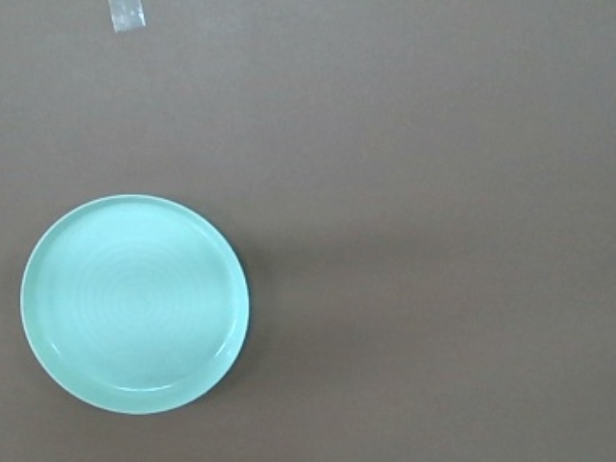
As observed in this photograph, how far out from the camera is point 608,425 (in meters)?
0.613

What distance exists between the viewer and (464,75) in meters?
0.535

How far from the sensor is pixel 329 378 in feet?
1.868

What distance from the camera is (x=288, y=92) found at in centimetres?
51.9

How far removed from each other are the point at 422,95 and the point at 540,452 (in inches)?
13.33

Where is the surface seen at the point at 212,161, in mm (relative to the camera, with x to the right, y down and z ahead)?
(-77, -55, 521)

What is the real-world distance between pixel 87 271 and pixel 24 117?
13.1 centimetres

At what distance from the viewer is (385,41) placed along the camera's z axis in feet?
1.714

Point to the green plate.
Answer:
(136,305)

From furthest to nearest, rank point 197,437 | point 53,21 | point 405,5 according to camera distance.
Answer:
point 197,437 > point 405,5 > point 53,21

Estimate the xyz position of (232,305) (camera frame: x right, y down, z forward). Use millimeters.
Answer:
(-63, 62, 538)

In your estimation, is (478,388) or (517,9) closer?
(517,9)

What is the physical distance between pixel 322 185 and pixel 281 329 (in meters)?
0.126

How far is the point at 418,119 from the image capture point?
537 millimetres

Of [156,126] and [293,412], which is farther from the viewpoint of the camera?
[293,412]

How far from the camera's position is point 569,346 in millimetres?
592

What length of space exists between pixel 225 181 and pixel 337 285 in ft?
0.417

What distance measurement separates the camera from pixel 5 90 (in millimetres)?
489
